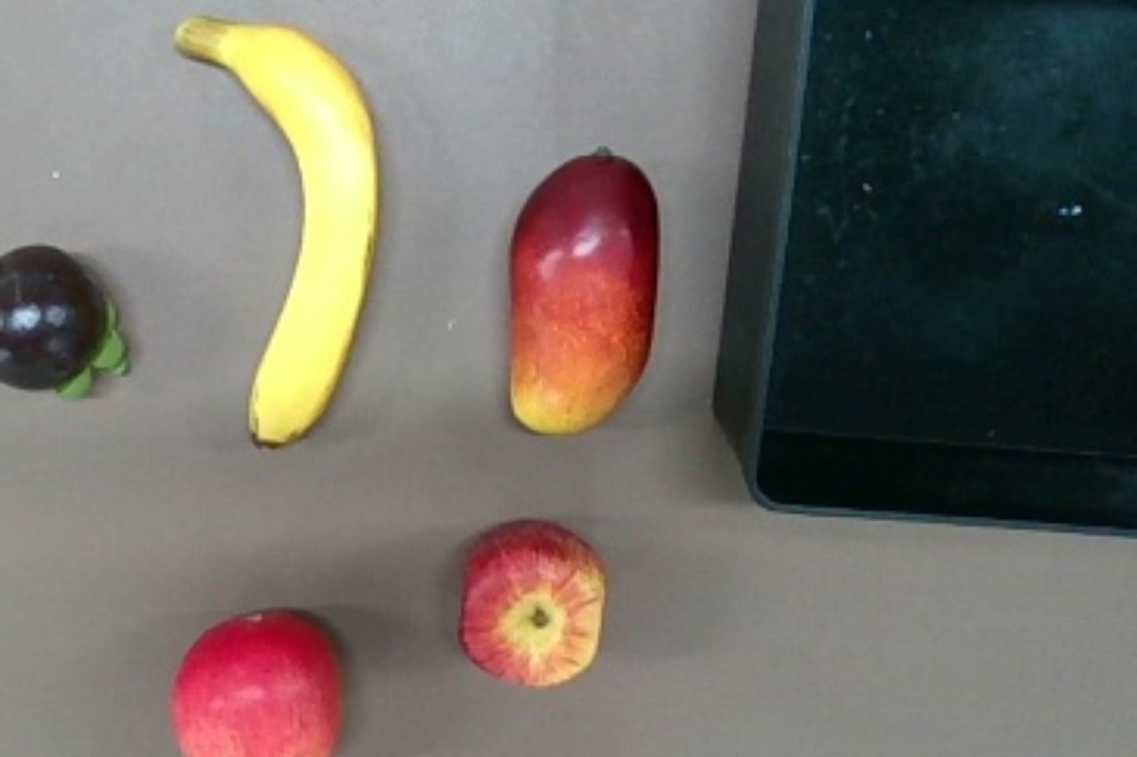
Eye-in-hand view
- how long is the thing, the mango
Report lengths in cm.
= 11.4
- I'm wondering whether the mango is less wide than 2.7 cm. Answer yes or no.
= no
- What is the distance between the apple at (537, 605) and the mango at (584, 288), measured point to point? Report lengths in cm.
= 13.6
- How far would I have to move to get from the banana at (319, 222) to the pomegranate at (256, 699) in a straight line? Report lengths in cm.
= 20.5
- What depth would a depth sensor at the camera report for the apple? Report lengths in cm.
= 51.2
